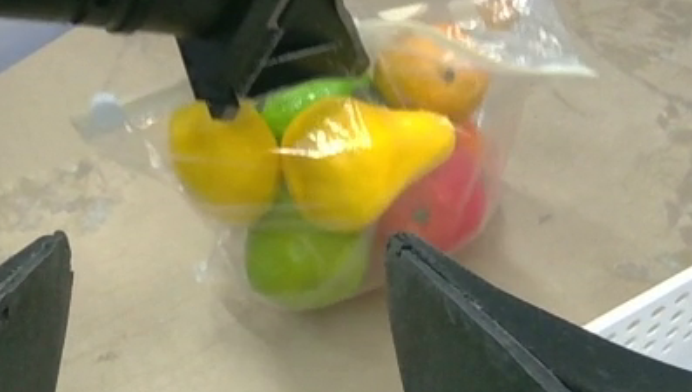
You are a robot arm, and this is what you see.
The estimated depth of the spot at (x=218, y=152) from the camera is 0.354m.
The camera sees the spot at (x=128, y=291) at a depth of 0.526m.
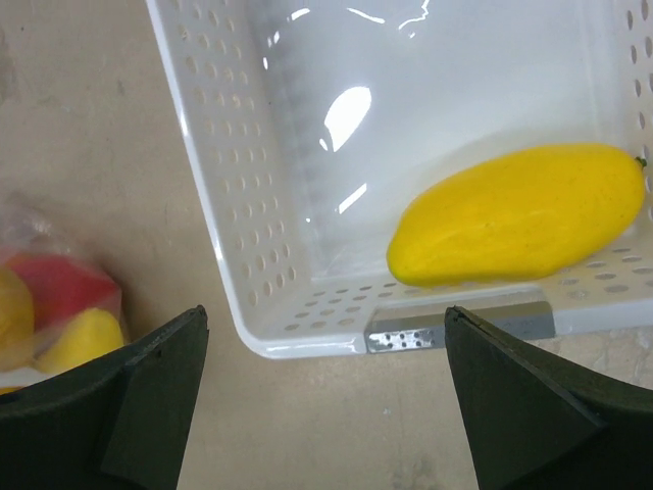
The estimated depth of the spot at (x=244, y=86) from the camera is 0.257m.
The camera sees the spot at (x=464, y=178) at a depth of 0.214m.
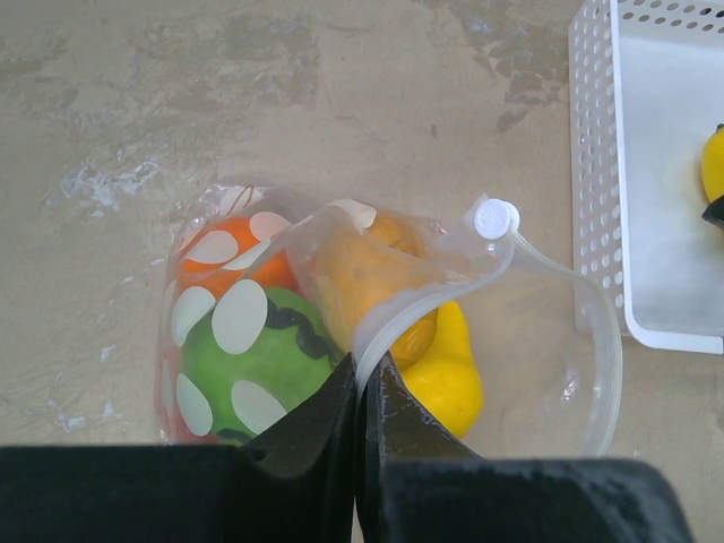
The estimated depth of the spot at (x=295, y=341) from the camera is 0.224m.
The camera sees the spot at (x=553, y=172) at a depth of 0.386m.
